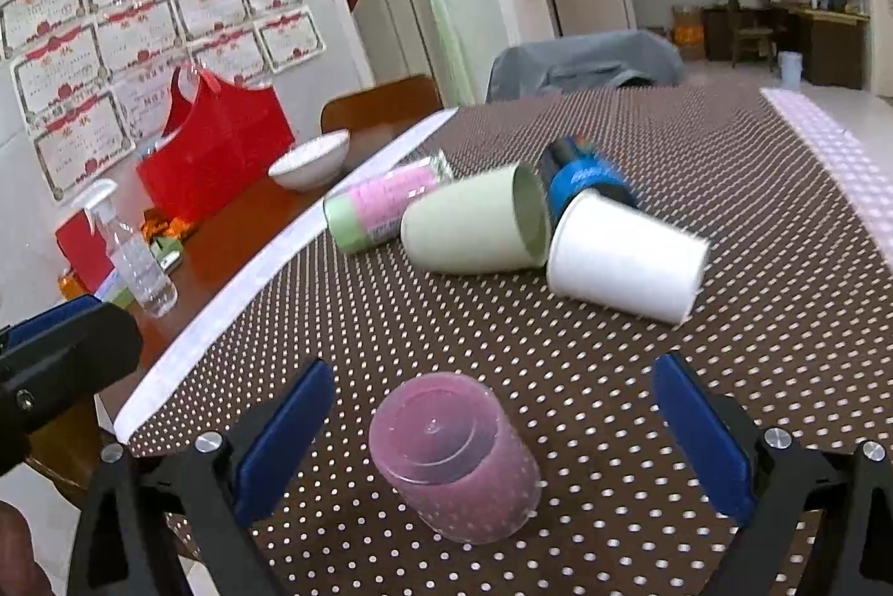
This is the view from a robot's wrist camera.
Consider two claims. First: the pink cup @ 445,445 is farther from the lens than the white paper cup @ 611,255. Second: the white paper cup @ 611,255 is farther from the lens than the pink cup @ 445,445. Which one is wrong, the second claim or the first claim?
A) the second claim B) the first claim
B
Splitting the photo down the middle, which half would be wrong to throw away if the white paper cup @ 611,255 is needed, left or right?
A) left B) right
B
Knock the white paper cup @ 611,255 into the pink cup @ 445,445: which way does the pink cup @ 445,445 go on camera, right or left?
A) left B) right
A
